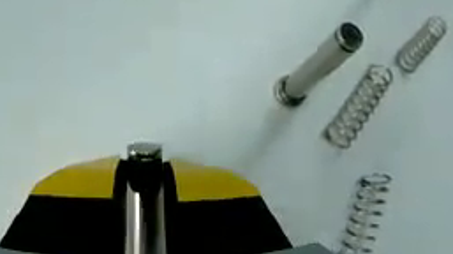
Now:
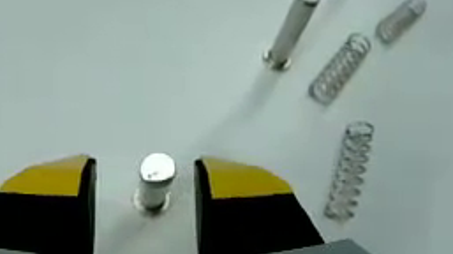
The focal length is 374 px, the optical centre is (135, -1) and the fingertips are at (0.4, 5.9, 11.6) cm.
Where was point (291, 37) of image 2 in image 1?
[315, 75]
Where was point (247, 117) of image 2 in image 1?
[260, 156]
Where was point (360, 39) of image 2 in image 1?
[382, 71]
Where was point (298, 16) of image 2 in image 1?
[330, 58]
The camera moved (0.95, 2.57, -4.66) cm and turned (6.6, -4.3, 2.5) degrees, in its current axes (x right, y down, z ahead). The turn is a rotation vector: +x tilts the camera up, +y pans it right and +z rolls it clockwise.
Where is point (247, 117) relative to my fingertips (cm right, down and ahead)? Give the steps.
Same point in image 1: (260, 156)
Lens distortion: too large to triangulate
Estimated depth: about 18.0 cm
Right of the camera: about 5.8 cm
Down from the camera: about 6.1 cm
From the fingertips = (right, down, depth) - fingertips = (5.8, 6.1, 18.0) - (0.4, 5.9, 11.6) = (5.4, 0.2, 6.4) cm
Would the fingertips close on that exact spot? no
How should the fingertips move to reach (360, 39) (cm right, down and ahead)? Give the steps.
Same point in image 1: (382, 71)
Lens distortion: too large to triangulate
Estimated depth: about 20.2 cm
Right of the camera: about 14.0 cm
Down from the camera: about 2.5 cm
From the fingertips = (right, down, depth) - fingertips = (14.0, 2.5, 20.2) - (0.4, 5.9, 11.6) = (13.6, -3.4, 8.6) cm
Would the fingertips close on that exact spot? no
